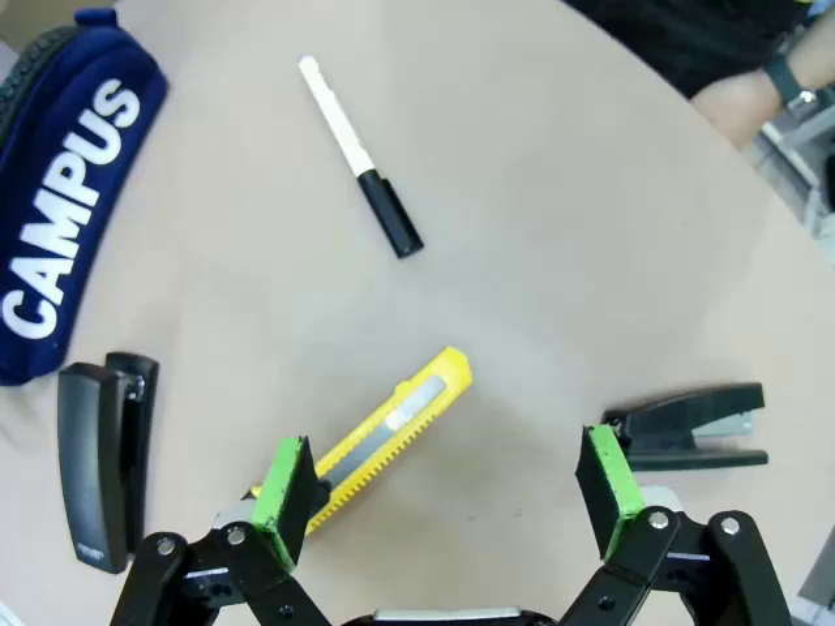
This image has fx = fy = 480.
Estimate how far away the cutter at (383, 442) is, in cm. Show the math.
True span ≈ 2.4 cm
Edge pixels: (363, 421), (396, 456)
Apparent span = sqrt((396 - 363)^2 + (456 - 421)^2) = 48 px
Depth = focal length * true span / apparent span = 480 * 2.4 / 48 = 24.0 cm
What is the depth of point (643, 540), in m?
0.082
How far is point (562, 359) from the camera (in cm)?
25.8
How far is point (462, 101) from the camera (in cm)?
26.7
